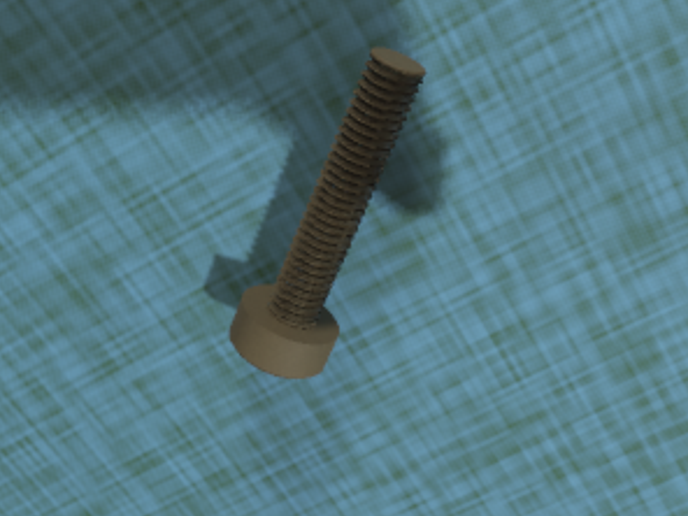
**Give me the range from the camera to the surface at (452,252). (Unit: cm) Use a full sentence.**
From where the picture was taken, the surface at (452,252) is about 20.0 centimeters away.

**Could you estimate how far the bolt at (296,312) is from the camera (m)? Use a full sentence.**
The estimated depth of the bolt at (296,312) from the camera is 0.189 meters.

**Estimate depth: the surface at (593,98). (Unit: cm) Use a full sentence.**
The estimated depth of the surface at (593,98) from the camera is 18.8 centimeters.

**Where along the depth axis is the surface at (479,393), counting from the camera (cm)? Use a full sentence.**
The distance from the camera to the surface at (479,393) is 21.4 centimeters.

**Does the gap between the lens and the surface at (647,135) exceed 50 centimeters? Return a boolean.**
False

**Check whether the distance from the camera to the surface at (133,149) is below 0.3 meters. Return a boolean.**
True

